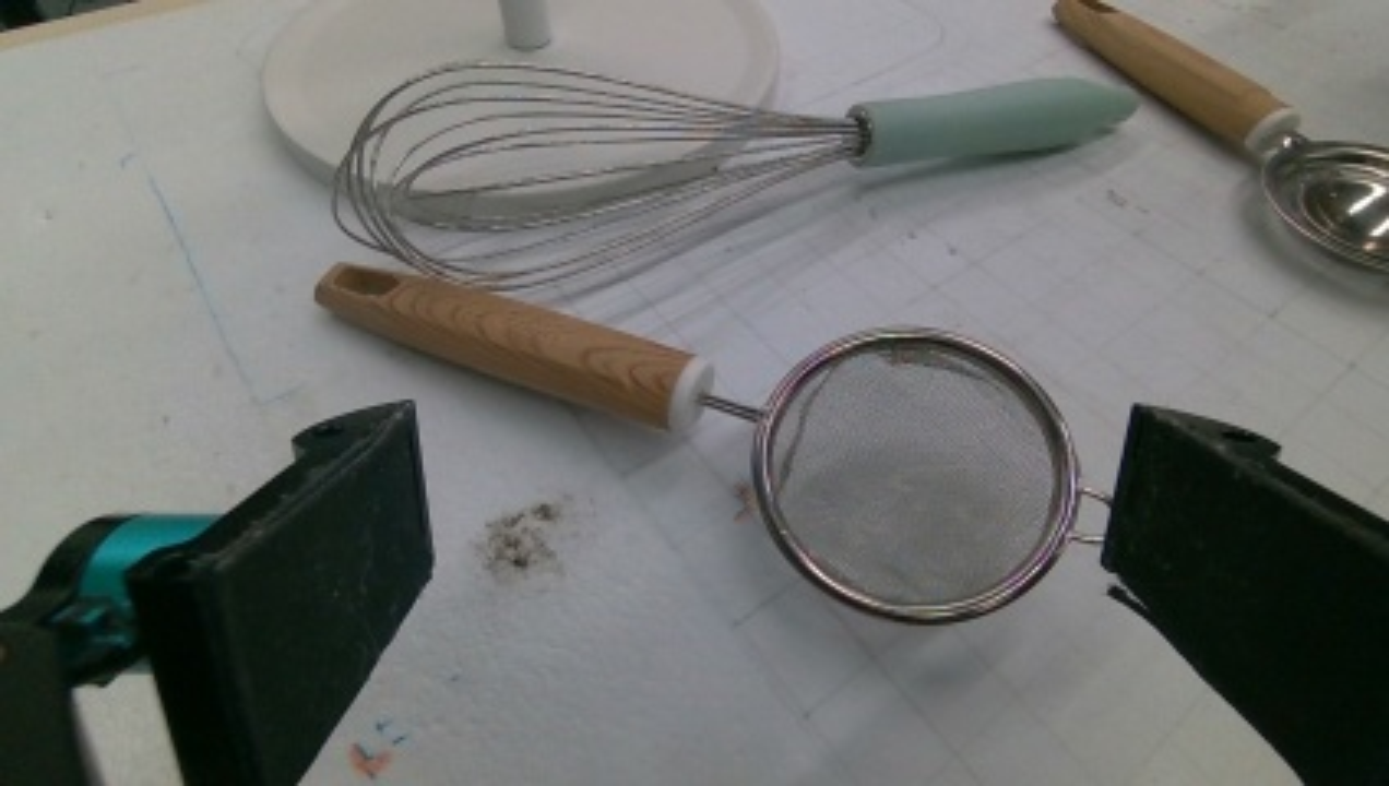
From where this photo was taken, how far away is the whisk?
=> 24.2 cm.
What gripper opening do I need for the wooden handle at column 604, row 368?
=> 2.0 cm.
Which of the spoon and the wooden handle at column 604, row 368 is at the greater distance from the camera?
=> The spoon.
